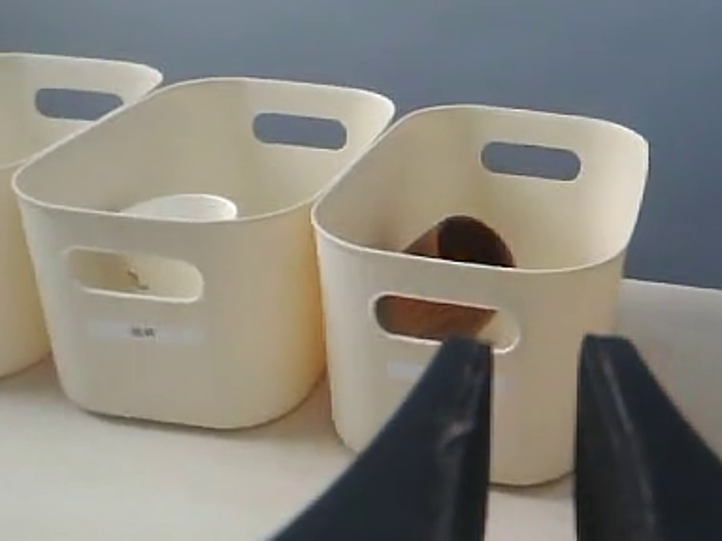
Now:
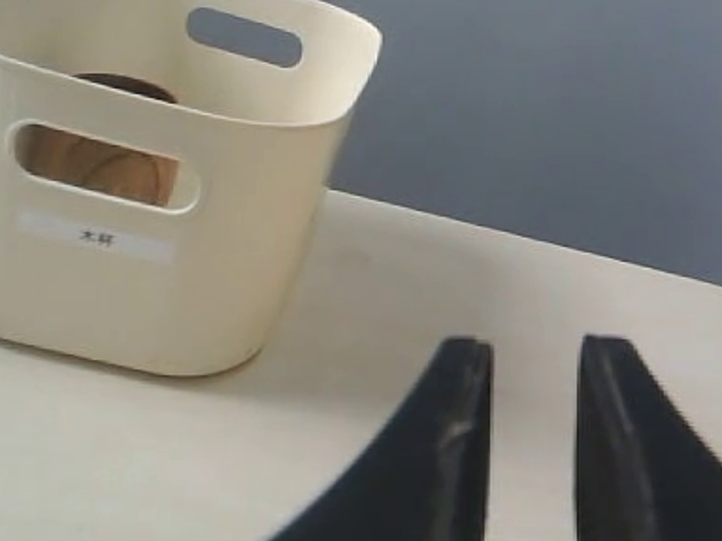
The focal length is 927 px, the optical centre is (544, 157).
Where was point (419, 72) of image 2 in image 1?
[689, 138]
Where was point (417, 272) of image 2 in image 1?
[716, 354]
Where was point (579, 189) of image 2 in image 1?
out of view
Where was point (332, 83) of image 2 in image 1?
[612, 191]
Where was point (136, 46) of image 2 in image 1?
[447, 185]
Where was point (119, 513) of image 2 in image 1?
out of view
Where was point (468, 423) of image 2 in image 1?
on the gripper
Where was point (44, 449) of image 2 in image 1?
out of view
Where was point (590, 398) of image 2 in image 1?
on the gripper
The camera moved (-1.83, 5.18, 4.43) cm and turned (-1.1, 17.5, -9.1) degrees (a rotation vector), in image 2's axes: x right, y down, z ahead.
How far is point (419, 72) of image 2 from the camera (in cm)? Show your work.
In image 1: (689, 138)
Lens distortion: small
With the camera's turn undone = (689, 138) rotated by (1.1, -17.5, 9.1) degrees = (407, 121)
Shift in y = 121 − 72 = 49 px
Pixels from centre = 121 − 157 = -36 px
Depth = (focal length × move down − pixels from centre × move ahead) / shift = (927 × 5.18 − (-36) × 4.43) / 49 = (4801.86 − (-159.48)) / 49 = 4961.34 / 49 = 101.3 cm
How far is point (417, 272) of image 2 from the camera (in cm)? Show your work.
In image 1: (716, 354)
Lens distortion: small
With the camera's turn undone = (716, 354) rotated by (1.1, -17.5, 9.1) degrees = (400, 337)
Shift in y = 337 − 272 = 65 px
Pixels from centre = 337 − 157 = 180 px
Depth = (focal length × move down − pixels from centre × move ahead) / shift = (927 × 5.18 − 180 × 4.43) / 65 = (4801.86 − 797.4) / 65 = 4004.46 / 65 = 61.6 cm
